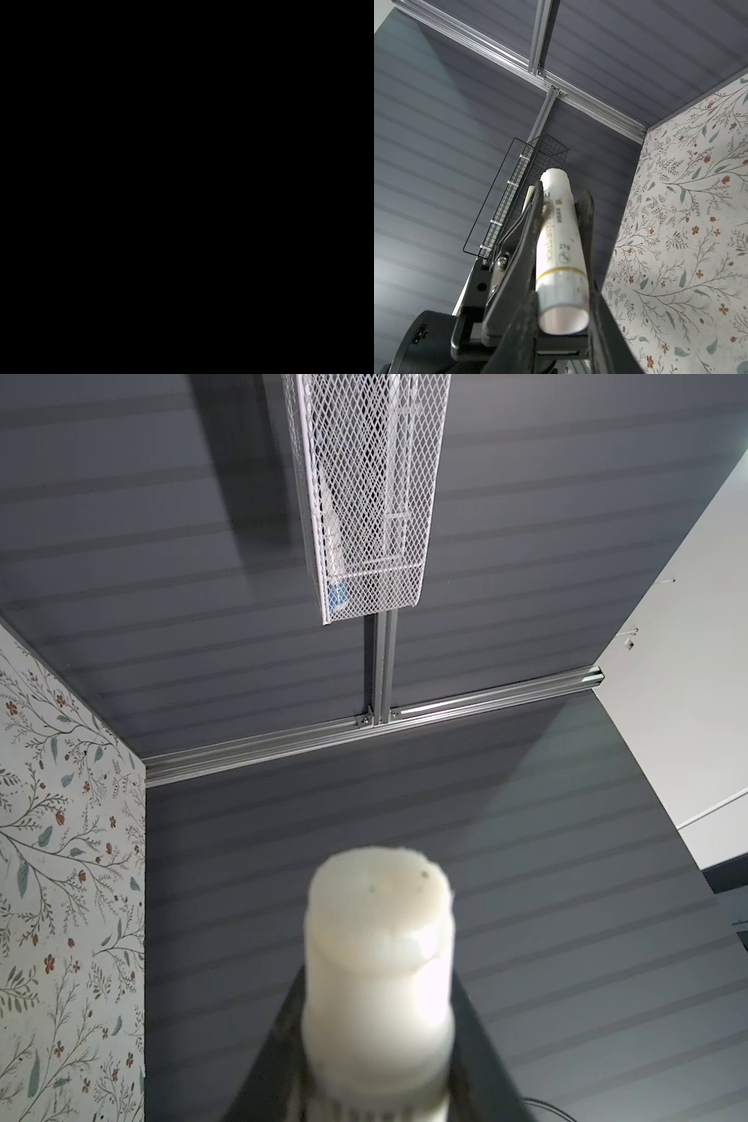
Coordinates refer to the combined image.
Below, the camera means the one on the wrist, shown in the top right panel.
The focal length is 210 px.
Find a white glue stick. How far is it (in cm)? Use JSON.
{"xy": [557, 242], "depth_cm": 10.3}
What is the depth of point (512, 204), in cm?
66.1
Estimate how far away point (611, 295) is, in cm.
58.8
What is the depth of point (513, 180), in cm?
67.2
